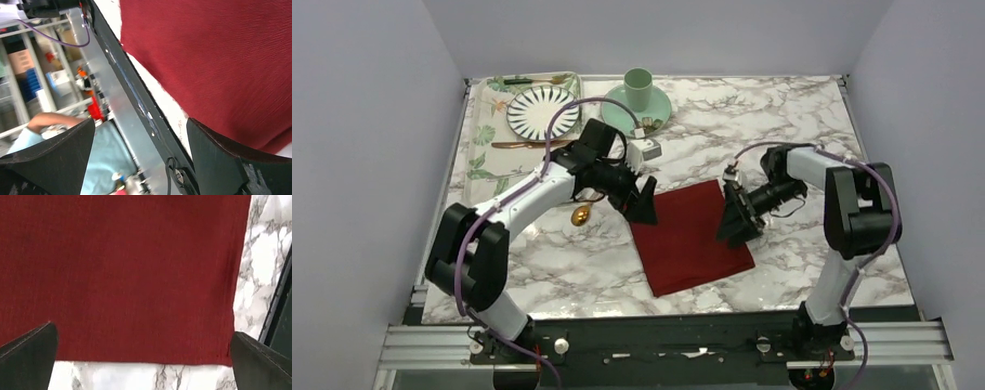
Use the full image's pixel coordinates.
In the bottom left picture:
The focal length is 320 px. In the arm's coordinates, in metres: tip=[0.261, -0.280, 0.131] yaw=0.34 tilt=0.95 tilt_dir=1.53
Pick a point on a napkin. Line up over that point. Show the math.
Napkin: pixel (95, 222)
Where the gripper would land: (81, 322)
Error right in the picture ≈ 0.011 m
Error up in the picture ≈ 0.076 m
Picture right, in the arm's axes = (cos(yaw), sin(yaw)) = (cos(0.34), sin(0.34)) = (0.943, 0.333)
Picture up, in the arm's axes = (-sin(yaw), cos(yaw)) = (-0.333, 0.943)
Move = error right × picture right + error up × picture up = 0.011 × (0.943, 0.333) + 0.076 × (-0.333, 0.943) = (-0.015, 0.075) m
Goal = tip + move = (0.261, -0.280) + (-0.015, 0.075) = (0.246, -0.205) m
Distance to move = √((-0.015)² + 0.075²) = 0.076 m
Lined up before moving (within 0.02 m)? 0.076 ≥ 0.02, so no
